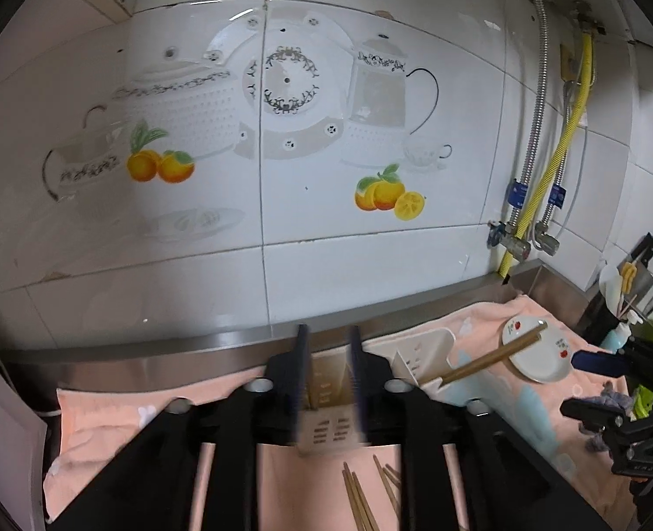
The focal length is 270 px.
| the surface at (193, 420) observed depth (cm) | 6.1 |
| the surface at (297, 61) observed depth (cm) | 18.6 |
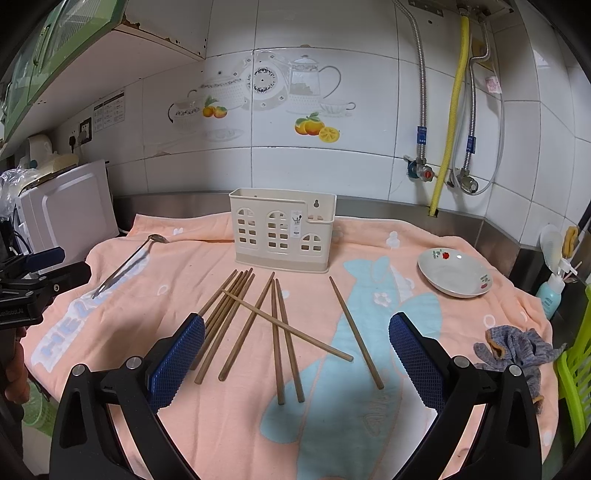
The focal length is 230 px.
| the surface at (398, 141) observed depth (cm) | 43.5 |
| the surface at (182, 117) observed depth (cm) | 44.6 |
